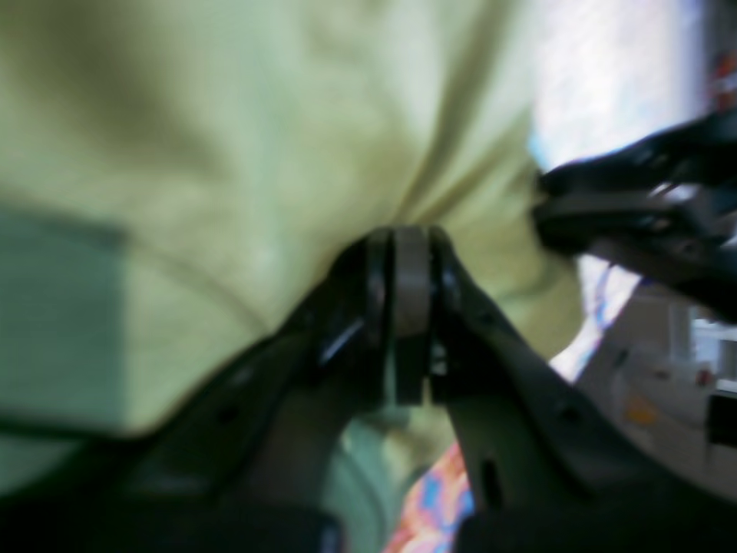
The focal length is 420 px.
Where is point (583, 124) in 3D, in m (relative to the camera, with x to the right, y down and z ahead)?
(0.159, -0.112, 0.293)

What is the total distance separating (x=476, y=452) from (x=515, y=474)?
1.7 cm

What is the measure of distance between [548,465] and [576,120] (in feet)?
0.964

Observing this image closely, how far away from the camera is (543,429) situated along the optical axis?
0.185 ft

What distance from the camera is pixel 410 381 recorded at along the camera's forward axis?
98 mm

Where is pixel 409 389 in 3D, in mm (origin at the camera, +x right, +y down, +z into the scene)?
(10, 27, 99)

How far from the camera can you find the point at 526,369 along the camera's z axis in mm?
68

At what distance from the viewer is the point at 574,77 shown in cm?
27.9

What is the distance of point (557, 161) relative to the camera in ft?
0.872

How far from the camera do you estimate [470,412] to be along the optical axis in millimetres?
85

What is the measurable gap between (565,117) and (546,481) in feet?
0.911

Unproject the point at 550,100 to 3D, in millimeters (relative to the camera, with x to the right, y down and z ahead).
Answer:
(115, -111, 254)

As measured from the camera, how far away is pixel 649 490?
0.153 ft

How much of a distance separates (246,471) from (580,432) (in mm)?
46

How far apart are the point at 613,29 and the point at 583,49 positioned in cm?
7.8

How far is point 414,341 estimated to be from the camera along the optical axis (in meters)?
0.094

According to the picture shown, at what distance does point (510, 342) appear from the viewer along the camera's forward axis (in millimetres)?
75
